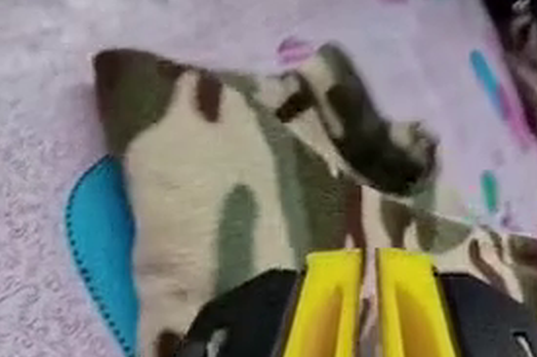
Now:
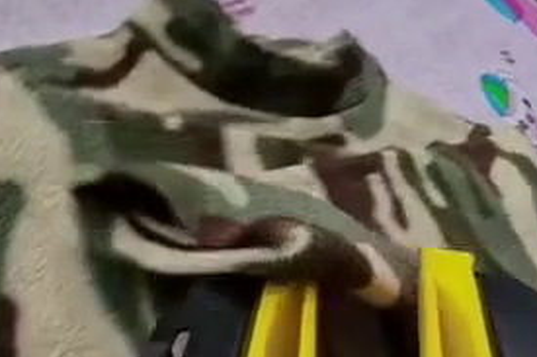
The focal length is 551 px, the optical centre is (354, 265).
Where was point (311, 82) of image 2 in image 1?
[404, 171]
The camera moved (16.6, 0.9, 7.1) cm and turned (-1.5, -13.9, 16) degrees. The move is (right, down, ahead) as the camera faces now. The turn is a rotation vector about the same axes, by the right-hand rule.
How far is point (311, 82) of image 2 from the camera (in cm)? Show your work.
Match in image 1: (404, 171)
Lens distortion: too large to triangulate
Depth by eye ≈ 40.1 cm
